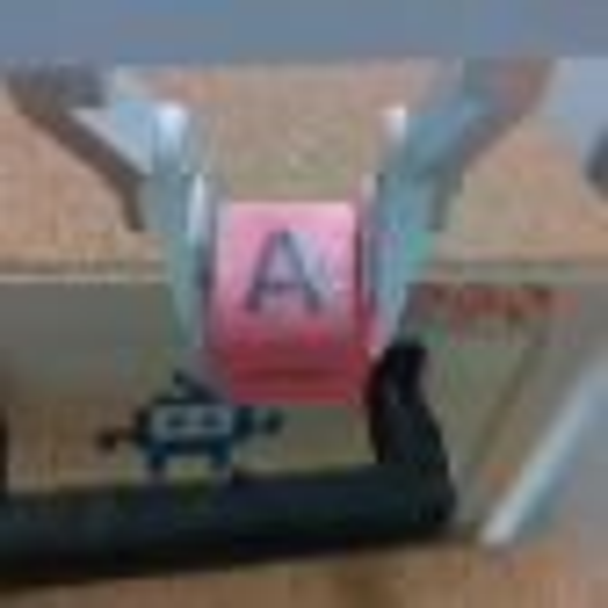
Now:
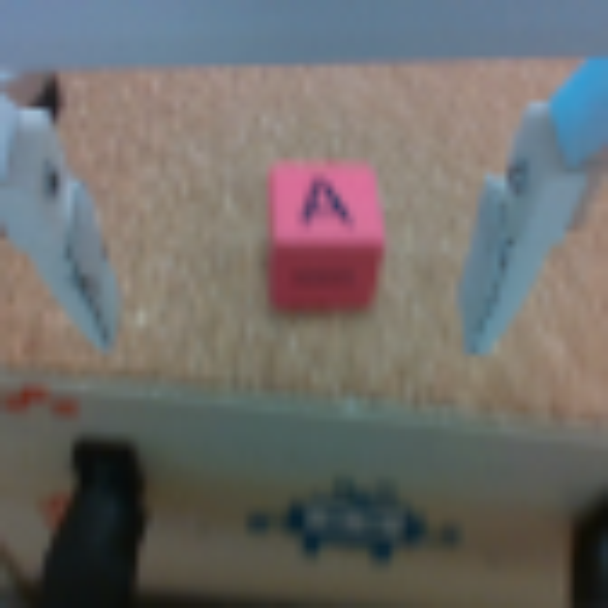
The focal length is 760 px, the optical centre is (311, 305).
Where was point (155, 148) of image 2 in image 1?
out of view
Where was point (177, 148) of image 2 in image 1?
out of view
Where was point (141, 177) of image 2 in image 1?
out of view
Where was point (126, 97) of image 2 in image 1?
out of view
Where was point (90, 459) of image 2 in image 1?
out of view
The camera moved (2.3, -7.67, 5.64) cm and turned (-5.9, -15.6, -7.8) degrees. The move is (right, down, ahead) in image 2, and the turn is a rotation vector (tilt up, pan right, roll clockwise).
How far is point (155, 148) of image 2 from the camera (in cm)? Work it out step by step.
Match in image 1: out of view, so can't triangulate
Depth ≈ 30.6 cm
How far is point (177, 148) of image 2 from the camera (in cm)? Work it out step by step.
Match in image 1: out of view, so can't triangulate
Depth ≈ 30.7 cm
